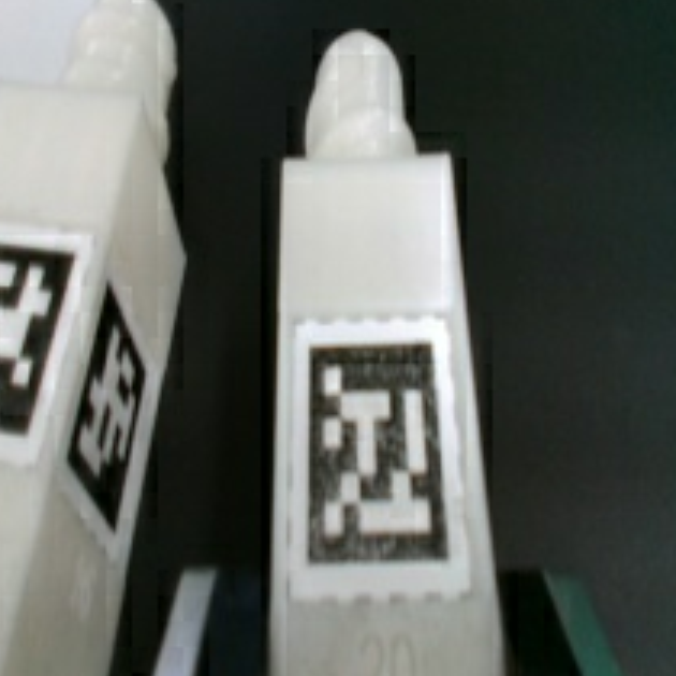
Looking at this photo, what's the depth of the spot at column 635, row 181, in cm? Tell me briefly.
Approximately 12.9 centimeters.
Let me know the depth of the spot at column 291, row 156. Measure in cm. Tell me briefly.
Its depth is about 13.4 centimeters.
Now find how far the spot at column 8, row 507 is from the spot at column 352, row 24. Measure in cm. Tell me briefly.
Somewhere around 11.2 centimeters.
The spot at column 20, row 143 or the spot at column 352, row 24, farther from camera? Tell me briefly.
Looks like the spot at column 352, row 24.
